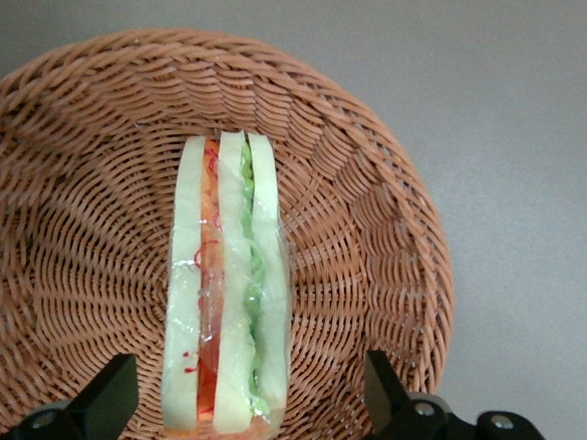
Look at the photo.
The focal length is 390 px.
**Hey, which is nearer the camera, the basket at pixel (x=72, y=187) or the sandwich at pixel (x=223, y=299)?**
sandwich

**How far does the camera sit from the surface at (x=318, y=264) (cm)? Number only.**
24.1

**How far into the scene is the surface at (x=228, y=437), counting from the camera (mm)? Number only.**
155

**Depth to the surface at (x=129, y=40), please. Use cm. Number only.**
19.0

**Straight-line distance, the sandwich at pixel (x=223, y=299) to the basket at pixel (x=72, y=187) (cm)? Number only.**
14.8

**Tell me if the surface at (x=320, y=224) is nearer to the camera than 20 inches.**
yes

